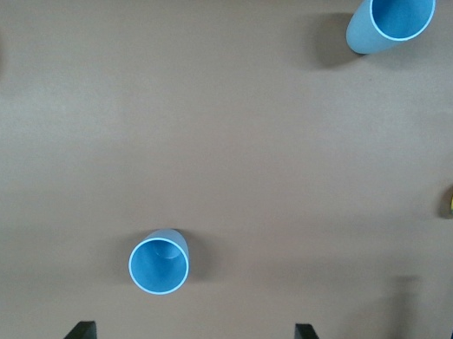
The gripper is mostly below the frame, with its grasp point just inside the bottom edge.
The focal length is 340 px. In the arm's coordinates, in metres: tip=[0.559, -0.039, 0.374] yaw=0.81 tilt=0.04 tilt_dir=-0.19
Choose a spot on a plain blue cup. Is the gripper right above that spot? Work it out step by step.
Plain blue cup: pixel (160, 260)
Where the gripper would land: (207, 211)
Offset right in the image ≈ -0.075 m
Offset up in the image ≈ -0.074 m
Image right, in the arm's axes = (cos(yaw), sin(yaw)) = (cos(0.81), sin(0.81)) = (0.689, 0.724)
Image up, in the arm's axes = (-sin(yaw), cos(yaw)) = (-0.724, 0.689)
Move = offset right · image right + offset up · image up = -0.075 · (0.689, 0.724) + (-0.074) · (-0.724, 0.689) = (0.002, -0.105) m
New position = tip + move = (0.559, -0.039) + (0.002, -0.105) = (0.561, -0.144) m
Distance to move = √(0.002² + (-0.105)²) = 0.105 m
Lined up (within 0.02 m)? 0.105 ≥ 0.02, so no
